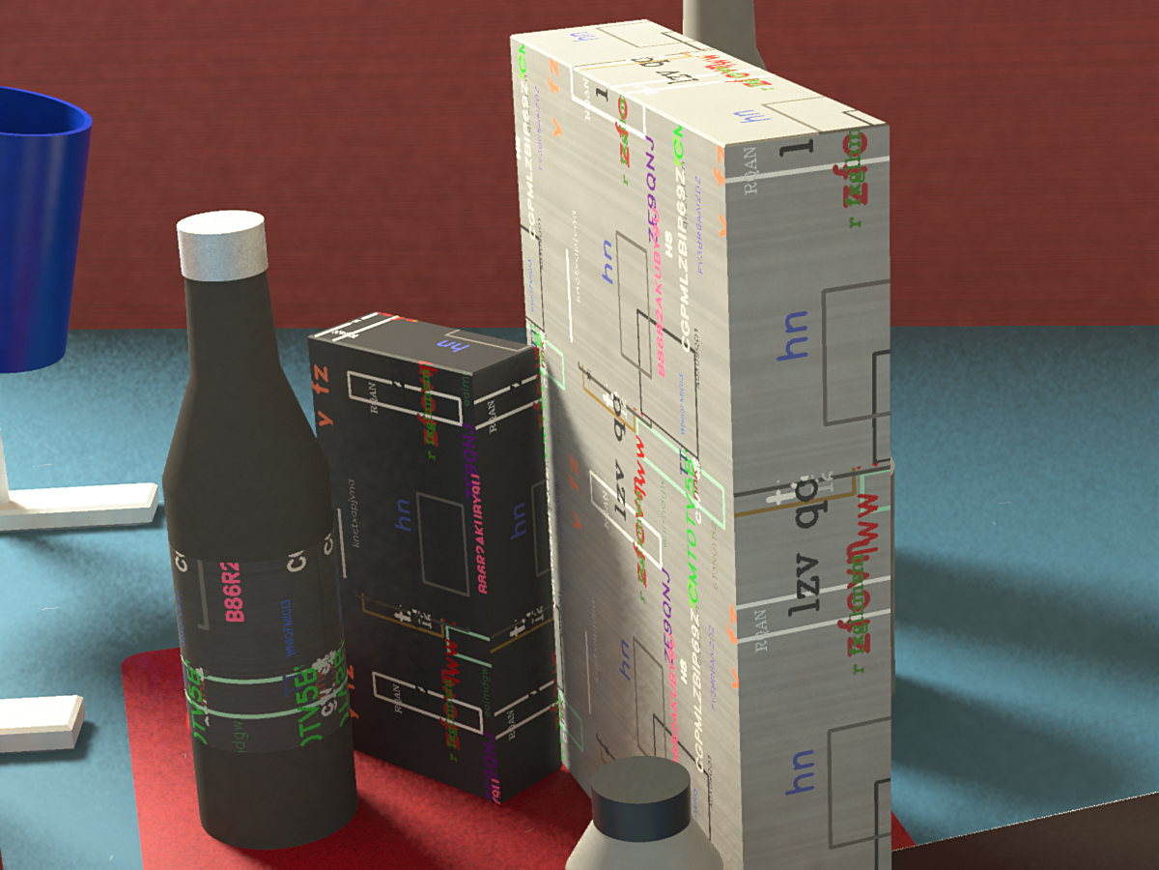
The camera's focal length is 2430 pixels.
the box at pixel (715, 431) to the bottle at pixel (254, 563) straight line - 0.203m
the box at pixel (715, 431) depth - 0.735m
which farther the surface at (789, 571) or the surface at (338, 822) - the surface at (338, 822)
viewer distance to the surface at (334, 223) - 1.480m
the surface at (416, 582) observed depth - 0.912m
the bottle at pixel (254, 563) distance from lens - 0.857m
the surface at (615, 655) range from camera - 0.862m
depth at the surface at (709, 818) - 0.796m
